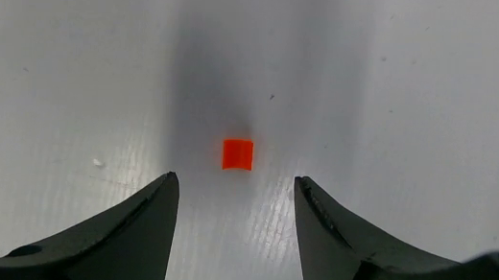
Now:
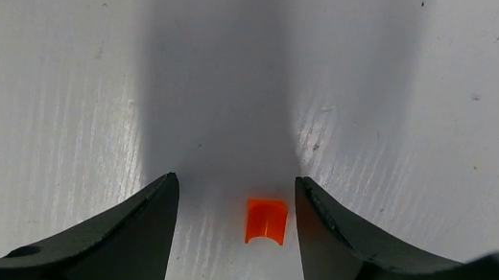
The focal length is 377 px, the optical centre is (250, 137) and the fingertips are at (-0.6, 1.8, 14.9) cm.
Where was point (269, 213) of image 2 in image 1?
[240, 149]
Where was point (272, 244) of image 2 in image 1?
[243, 171]
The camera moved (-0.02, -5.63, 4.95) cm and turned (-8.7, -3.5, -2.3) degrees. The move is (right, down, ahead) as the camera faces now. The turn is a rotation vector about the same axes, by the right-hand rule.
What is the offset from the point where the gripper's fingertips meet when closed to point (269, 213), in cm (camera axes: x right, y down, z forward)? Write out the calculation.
Same point in image 1: (240, 149)
Lens distortion: small
Without the rotation = (240, 149) rotated by (8.7, 3.5, 2.3) degrees = (264, 92)
Disparity in y = 92 - 213 = -121 px
Pixels from centre = 92 - 137 = -45 px
Depth = (focal length · move down - pixels from centre · move ahead) / disparity = (377 · (-5.63) - (-45) · 4.95) / (-121) = (-2122.51 - (-222.75)) / (-121) = -1899.76 / (-121) = 15.7 cm
Right of the camera = (x - centre x) · depth / focal length = (269 - 250) · 15.7 / 377 = 0.8 cm
Down from the camera = (y - centre y) · depth / focal length = (213 - 137) · 15.7 / 377 = 3.2 cm
Offset = (right, down, depth) - fingertips = (0.8, 3.2, 15.7) - (-0.6, 1.8, 14.9) = (1.4, 1.4, 0.8) cm
Between the fingers? maybe
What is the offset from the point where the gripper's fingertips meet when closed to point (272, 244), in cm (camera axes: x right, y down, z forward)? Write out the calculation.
Same point in image 1: (243, 171)
Lens distortion: small
Without the rotation = (243, 171) rotated by (8.7, 3.5, 2.3) degrees = (266, 114)
Disparity in y = 114 - 244 = -130 px
Pixels from centre = 114 - 137 = -23 px
Depth = (focal length · move down - pixels from centre · move ahead) / disparity = (377 · (-5.63) - (-23) · 4.95) / (-130) = (-2122.51 - (-113.85)) / (-130) = -2008.66 / (-130) = 15.5 cm
Right of the camera = (x - centre x) · depth / focal length = (272 - 250) · 15.5 / 377 = 0.9 cm
Down from the camera = (y - centre y) · depth / focal length = (244 - 137) · 15.5 / 377 = 4.4 cm
Offset = (right, down, depth) - fingertips = (0.9, 4.4, 15.5) - (-0.6, 1.8, 14.9) = (1.5, 2.6, 0.6) cm
Between the fingers? no
